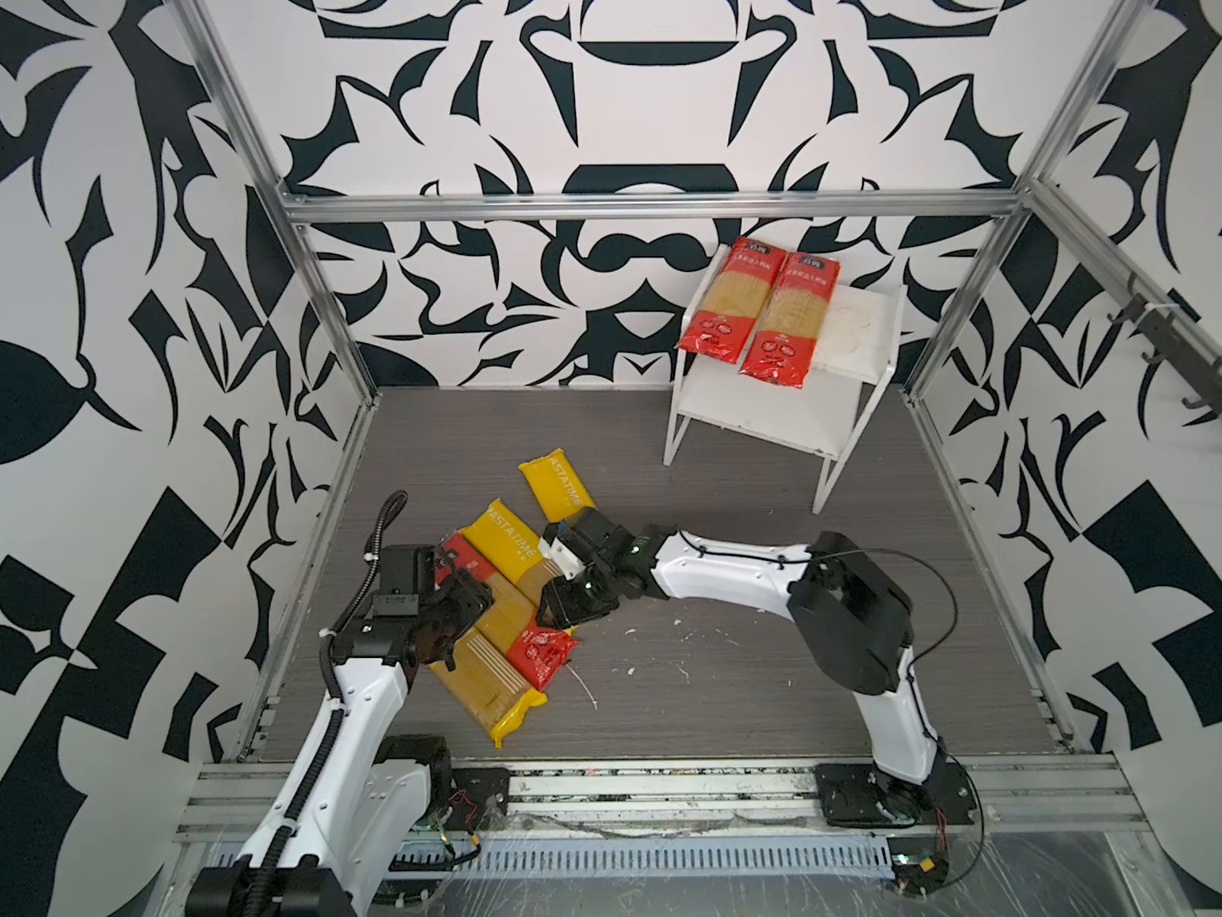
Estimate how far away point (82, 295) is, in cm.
60.9
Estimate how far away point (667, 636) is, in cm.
89.8
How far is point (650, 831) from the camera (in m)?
0.735
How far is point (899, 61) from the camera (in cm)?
81.2
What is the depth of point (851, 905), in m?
0.686
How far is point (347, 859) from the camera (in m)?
0.496
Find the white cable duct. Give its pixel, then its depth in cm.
(626, 857), 71.9 cm
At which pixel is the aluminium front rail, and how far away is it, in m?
(1058, 794), 0.769 m
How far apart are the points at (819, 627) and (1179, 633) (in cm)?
54.0
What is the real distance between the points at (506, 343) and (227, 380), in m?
0.504
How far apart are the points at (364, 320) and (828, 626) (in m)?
1.035
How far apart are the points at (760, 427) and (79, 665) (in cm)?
91.5
